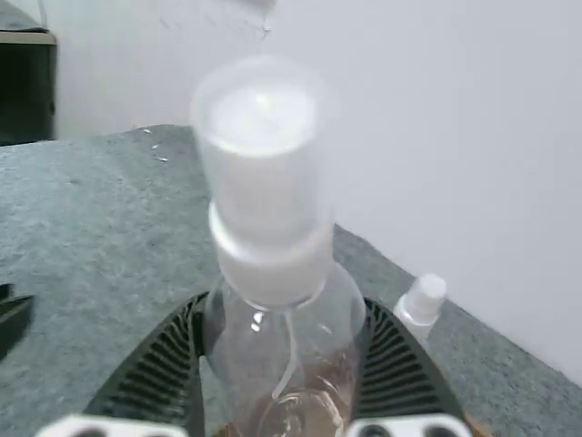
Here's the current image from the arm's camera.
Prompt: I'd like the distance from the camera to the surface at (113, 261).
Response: 15.8 in

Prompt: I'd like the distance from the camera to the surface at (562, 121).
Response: 13.8 in

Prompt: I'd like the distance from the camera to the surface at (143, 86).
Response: 30.5 in

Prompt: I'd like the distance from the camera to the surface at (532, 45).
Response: 13.8 in

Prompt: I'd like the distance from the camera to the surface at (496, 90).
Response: 14.9 in

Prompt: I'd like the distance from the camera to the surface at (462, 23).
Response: 15.2 in

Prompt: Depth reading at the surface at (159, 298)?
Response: 14.6 in

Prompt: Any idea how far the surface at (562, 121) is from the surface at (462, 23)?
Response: 5.1 in

